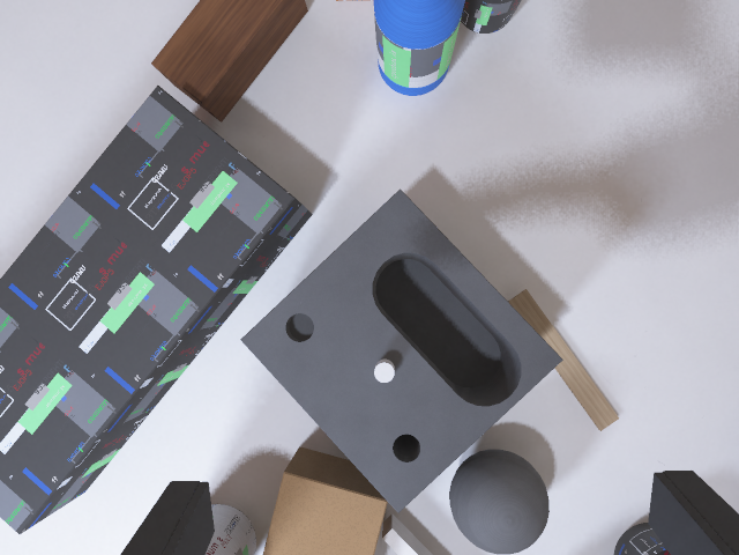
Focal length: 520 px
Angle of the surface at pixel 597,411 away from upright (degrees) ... 89 deg
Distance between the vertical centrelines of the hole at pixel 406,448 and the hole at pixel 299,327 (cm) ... 9.1 cm
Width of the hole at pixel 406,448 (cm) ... 1.6 cm
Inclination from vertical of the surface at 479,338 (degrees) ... 90 deg
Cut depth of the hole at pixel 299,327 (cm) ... 0.9 cm
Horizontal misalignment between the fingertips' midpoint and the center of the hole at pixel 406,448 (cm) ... 4.1 cm
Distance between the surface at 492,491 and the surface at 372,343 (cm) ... 11.4 cm
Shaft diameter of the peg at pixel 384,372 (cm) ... 1.1 cm
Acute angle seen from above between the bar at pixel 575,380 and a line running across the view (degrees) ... 55 deg
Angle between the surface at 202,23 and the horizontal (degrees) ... 0 deg
